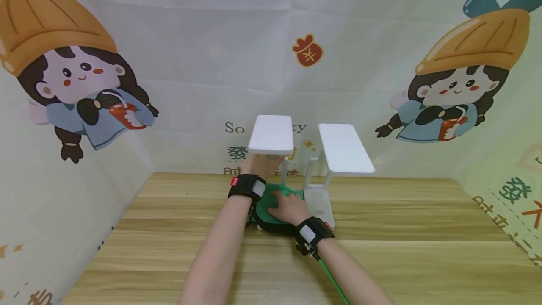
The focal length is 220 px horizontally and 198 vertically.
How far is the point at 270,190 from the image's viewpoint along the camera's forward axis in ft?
1.955

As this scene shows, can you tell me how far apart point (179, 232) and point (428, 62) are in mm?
712

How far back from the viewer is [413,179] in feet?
2.316

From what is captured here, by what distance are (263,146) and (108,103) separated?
0.440 m

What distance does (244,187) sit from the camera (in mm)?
409

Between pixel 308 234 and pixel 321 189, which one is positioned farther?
pixel 321 189

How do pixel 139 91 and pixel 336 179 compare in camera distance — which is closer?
pixel 139 91

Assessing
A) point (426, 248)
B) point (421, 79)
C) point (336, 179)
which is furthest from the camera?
point (336, 179)

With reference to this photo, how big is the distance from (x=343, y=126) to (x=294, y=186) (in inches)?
12.13

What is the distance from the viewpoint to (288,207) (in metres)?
0.508

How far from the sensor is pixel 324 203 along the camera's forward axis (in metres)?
0.604

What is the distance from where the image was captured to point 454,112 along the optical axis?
0.548 m

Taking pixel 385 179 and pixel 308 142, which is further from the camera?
pixel 385 179

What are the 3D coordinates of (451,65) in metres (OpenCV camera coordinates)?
(0.361, -0.199, 0.455)

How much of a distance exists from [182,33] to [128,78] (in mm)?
183

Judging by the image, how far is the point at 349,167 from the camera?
13.48 inches

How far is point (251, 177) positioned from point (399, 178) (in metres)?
0.527

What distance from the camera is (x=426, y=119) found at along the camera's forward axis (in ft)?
1.846

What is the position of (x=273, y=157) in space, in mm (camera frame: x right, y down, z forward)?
(-9, 17, 537)

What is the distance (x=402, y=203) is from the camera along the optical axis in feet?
2.084

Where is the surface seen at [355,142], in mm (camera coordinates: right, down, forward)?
(141, -19, 396)

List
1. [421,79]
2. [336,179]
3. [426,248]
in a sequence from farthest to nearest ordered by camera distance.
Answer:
[336,179]
[426,248]
[421,79]

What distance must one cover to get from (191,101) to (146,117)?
0.144 m
